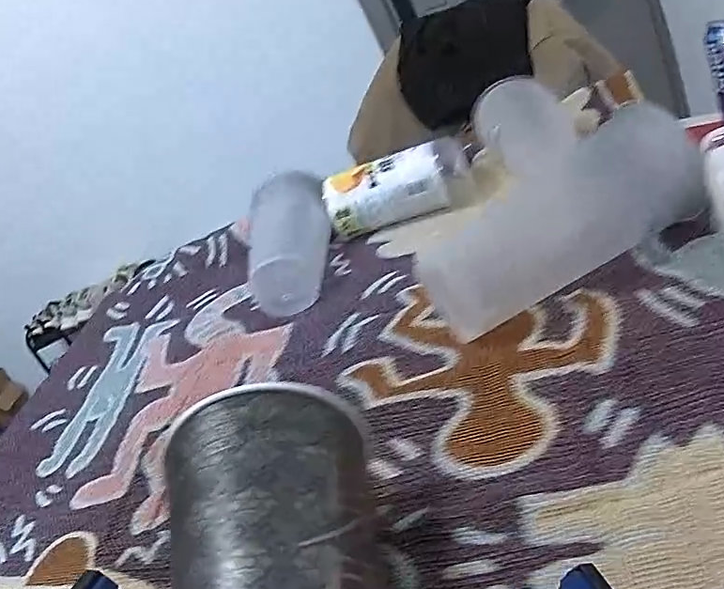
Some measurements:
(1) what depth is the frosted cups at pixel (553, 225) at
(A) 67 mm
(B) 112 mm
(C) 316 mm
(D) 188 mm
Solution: C
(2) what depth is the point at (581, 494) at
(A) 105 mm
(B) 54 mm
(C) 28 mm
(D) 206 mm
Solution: D
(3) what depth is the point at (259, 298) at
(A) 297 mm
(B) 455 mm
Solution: B
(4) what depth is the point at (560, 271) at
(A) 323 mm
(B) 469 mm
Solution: A
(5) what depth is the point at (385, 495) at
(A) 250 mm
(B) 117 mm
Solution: A
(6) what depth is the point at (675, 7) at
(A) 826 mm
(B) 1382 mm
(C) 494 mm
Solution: B
